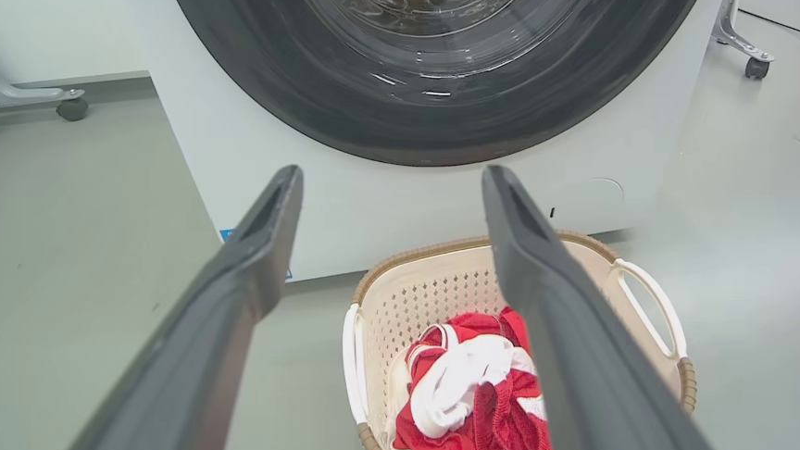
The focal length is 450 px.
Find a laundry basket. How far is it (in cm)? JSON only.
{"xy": [428, 285], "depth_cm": 52.4}
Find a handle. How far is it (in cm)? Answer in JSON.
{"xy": [621, 268], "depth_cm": 47.4}
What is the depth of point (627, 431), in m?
0.054
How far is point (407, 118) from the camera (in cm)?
48.5
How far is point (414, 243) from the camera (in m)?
0.634
